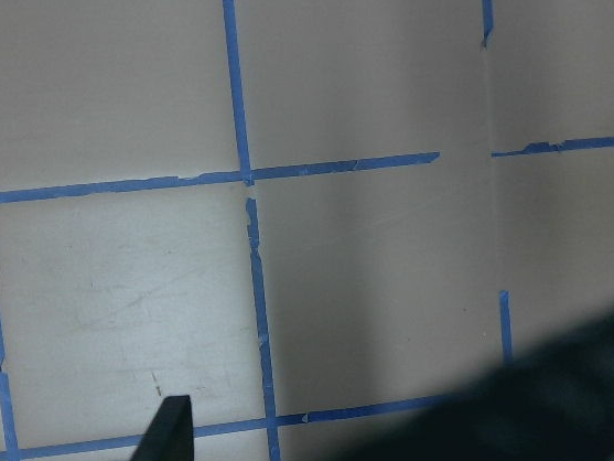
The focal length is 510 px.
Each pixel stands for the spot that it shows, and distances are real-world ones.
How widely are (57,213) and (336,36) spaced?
30.5 cm

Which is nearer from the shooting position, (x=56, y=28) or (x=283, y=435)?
(x=56, y=28)

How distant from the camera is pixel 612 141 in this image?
1.679 ft

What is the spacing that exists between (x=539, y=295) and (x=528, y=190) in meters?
0.106

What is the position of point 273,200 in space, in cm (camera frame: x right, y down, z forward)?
(-3.1, -2.9, 48.4)

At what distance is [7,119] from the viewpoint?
0.455m

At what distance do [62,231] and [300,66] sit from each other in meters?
0.267

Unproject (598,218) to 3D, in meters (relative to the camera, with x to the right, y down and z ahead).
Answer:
(0.294, -0.012, 0.517)

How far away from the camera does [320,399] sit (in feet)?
1.654

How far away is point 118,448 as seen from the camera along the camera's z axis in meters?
0.489

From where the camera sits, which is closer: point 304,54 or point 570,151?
point 304,54

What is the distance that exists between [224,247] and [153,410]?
0.557 feet

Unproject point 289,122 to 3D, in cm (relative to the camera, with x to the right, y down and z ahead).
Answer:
(-1.7, -10.1, 47.9)

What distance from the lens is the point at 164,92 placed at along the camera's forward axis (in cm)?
46.6

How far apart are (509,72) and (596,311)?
0.848ft

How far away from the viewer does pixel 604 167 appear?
0.513 meters

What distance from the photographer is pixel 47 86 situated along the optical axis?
1.497 ft

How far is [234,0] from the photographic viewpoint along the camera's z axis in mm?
465

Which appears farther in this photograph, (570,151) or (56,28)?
(570,151)

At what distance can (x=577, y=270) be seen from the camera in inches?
20.45

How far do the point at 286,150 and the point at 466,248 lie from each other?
7.96 inches
